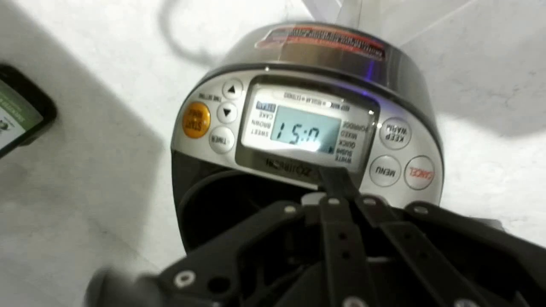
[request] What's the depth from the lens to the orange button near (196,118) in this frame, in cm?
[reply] It's about 20.7 cm away.
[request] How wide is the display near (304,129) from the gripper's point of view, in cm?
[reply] My estimate is 2.2 cm.
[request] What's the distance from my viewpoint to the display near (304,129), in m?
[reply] Somewhere near 0.192 m.
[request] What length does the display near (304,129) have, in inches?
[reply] My estimate is 1.6 in.
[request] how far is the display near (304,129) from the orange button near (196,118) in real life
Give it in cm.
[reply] Approximately 7.2 cm.
